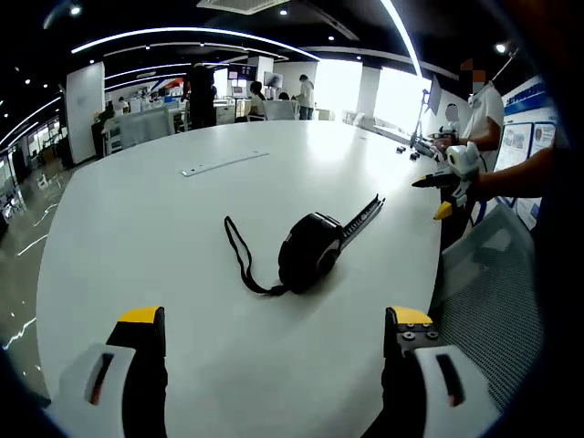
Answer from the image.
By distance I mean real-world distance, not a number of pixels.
Quick check: how far is the point at x=311, y=141 from the point at x=259, y=113? 2.441 m
How far is the point at x=311, y=141 from where the picture was taken? 0.852 m
How far back from the lens is the point at x=356, y=350? 0.166 m
Is the point at x=287, y=109 at less than 4 m from the camera? True or false? true
Work out how far the point at x=287, y=109 is from the point at x=336, y=87. 4.762 m
Which object, the point at x=259, y=113 or the point at x=336, y=87, has more distance to the camera? the point at x=336, y=87
Distance of the point at x=362, y=161 from the lens? 0.704 m
Would you say the point at x=179, y=286 sits under 0.1 m away from the camera? True or false? false
